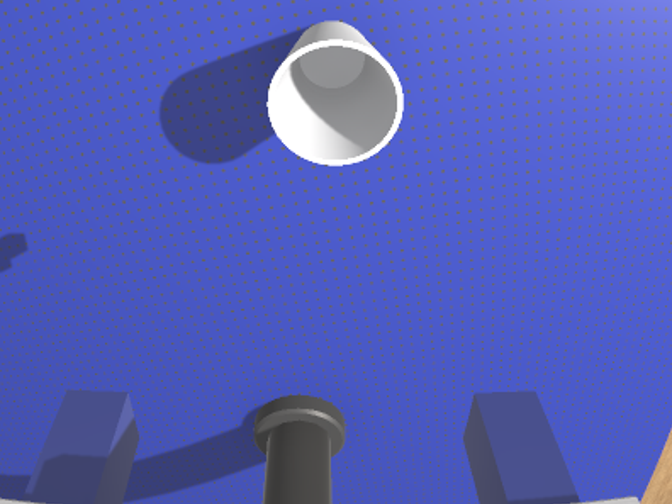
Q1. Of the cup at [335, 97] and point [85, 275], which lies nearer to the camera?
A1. cup at [335, 97]

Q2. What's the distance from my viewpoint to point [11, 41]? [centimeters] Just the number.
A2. 35.1

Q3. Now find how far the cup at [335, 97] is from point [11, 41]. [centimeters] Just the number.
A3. 22.6

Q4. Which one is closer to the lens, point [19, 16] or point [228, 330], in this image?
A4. point [19, 16]

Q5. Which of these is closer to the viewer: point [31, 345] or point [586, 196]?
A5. point [586, 196]

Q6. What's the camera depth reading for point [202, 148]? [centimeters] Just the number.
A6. 40.5

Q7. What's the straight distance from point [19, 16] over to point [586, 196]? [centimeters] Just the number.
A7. 42.8

